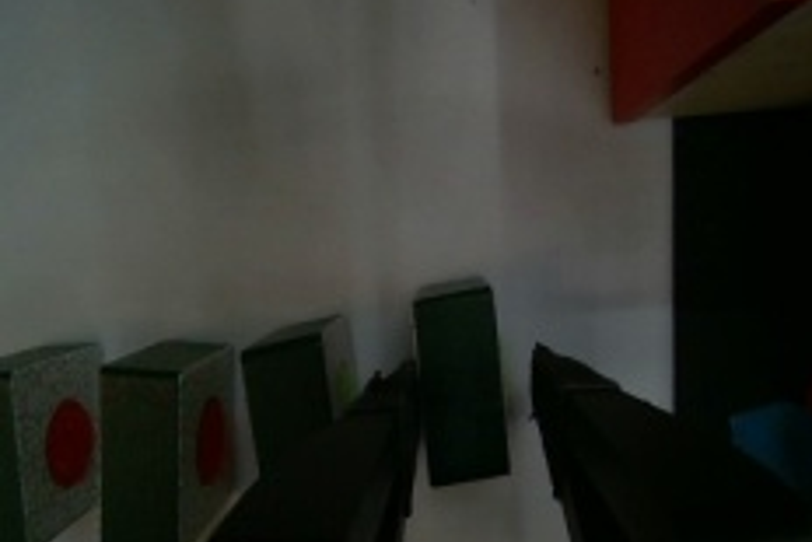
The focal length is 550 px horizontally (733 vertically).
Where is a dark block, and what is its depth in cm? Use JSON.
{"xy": [166, 407], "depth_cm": 13.7}
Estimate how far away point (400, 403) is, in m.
0.118
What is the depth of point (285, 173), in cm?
16.5
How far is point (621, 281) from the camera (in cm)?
16.9
